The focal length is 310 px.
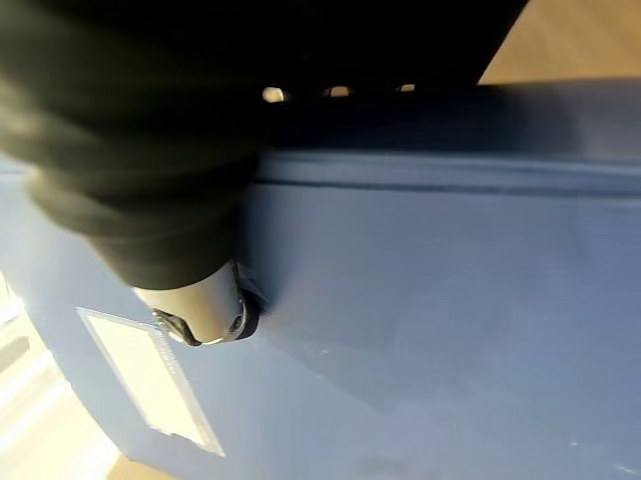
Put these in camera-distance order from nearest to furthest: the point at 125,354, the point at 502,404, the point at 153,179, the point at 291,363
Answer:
the point at 153,179 < the point at 502,404 < the point at 291,363 < the point at 125,354

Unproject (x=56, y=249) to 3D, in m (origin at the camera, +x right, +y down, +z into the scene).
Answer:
(-0.095, -0.002, 0.122)

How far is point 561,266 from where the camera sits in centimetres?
6.1

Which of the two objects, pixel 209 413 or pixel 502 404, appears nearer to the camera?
pixel 502 404

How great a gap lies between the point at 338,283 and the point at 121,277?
0.055 meters

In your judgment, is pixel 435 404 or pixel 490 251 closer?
pixel 490 251

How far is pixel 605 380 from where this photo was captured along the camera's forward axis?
71 mm

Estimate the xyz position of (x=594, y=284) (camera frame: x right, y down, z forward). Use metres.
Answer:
(0.056, 0.006, 0.061)

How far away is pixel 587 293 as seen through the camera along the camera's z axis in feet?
0.204

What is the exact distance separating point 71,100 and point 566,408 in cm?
12.4

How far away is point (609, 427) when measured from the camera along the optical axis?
77mm

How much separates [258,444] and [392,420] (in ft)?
0.251

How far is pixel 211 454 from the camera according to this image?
0.572 feet

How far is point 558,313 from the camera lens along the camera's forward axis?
6.6cm

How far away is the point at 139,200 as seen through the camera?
6.4 cm

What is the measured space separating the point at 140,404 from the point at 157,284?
12.9 centimetres

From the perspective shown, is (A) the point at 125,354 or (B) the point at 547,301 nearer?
(B) the point at 547,301

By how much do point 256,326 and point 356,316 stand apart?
34mm

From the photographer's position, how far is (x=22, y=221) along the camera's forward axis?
0.122 metres

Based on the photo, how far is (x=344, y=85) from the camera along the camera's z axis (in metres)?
0.109

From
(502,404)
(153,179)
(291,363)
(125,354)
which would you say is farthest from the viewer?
(125,354)

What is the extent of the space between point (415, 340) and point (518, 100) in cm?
6.0

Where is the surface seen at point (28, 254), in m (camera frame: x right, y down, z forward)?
(-0.114, 0.000, 0.131)
